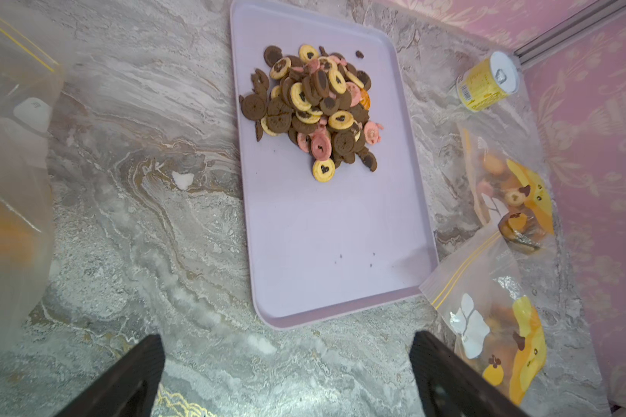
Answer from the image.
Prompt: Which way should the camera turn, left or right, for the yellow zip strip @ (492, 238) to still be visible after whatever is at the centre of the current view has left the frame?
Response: right

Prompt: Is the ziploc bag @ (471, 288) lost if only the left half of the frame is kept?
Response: yes

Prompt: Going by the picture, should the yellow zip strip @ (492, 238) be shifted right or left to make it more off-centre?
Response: right

